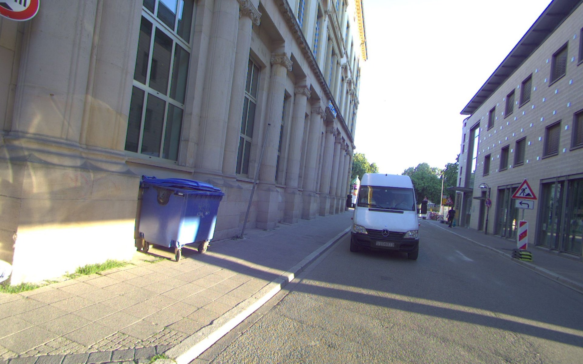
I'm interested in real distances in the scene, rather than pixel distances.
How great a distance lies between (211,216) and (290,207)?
301 inches

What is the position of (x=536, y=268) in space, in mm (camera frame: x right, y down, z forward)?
(7872, 2437, 9684)

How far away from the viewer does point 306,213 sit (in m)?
16.0

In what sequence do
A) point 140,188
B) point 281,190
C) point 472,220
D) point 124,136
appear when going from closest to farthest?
point 124,136 < point 140,188 < point 281,190 < point 472,220

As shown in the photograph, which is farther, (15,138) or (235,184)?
(235,184)

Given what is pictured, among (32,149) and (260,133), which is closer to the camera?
(32,149)

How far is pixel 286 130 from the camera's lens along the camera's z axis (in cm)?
1324

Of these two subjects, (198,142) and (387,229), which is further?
(387,229)

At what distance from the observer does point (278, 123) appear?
1062 centimetres

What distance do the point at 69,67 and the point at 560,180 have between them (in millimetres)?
17935

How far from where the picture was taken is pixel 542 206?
15.1 meters

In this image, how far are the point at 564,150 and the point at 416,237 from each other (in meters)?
10.9

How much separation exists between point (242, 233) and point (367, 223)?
363 cm

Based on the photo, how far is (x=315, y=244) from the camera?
9302mm

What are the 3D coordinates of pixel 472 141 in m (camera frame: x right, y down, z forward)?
(17.82, -4.61, 29.73)

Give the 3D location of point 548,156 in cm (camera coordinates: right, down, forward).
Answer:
(1250, -159, 1467)

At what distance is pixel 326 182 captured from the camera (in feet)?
67.5

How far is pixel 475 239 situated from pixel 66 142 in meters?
19.7

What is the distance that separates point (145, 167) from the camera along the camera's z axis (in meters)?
5.54

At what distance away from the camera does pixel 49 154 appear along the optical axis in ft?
11.5

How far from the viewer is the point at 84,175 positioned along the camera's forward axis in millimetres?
3880

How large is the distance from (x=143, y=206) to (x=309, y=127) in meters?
12.1

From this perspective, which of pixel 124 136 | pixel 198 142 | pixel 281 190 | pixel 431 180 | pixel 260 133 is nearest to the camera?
pixel 124 136
